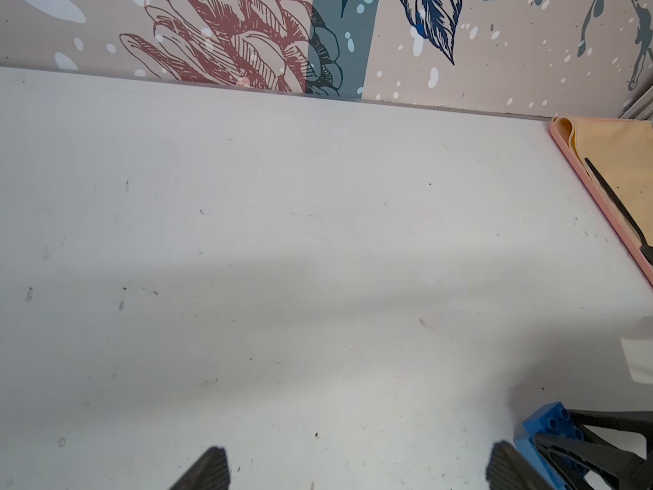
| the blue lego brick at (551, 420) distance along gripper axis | 120mm. |
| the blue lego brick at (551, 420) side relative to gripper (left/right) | Right. |
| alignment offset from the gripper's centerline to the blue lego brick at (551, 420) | 153mm right and 128mm down. |
